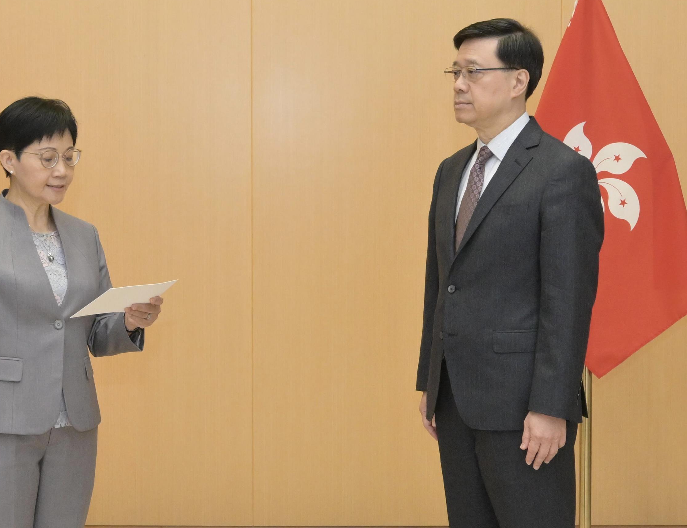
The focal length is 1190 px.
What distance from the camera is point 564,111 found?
3636mm

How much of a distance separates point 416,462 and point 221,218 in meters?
1.09

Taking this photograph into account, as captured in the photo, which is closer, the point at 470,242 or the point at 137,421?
the point at 470,242

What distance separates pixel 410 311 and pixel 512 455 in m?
1.52

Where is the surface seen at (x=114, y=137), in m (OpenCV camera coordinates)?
(-0.79, -0.44, 4.03)

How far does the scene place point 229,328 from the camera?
13.5ft

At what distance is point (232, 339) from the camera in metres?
4.13

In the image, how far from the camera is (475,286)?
8.85ft

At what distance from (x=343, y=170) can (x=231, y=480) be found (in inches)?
45.3

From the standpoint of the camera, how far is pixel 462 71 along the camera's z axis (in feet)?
8.86

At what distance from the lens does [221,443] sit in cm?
415

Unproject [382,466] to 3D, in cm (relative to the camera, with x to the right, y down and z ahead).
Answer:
(13, 70, 420)

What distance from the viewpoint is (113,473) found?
4.12 meters

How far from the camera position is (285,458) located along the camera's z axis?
418 cm

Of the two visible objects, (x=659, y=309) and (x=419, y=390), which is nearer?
(x=419, y=390)

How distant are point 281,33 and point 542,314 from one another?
1.82 meters

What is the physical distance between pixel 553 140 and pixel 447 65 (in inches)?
58.0

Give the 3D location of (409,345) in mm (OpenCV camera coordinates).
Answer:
(224, 282, 4175)

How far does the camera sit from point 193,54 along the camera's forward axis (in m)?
4.04

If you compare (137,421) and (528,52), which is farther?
(137,421)

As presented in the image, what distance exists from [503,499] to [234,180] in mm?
1769
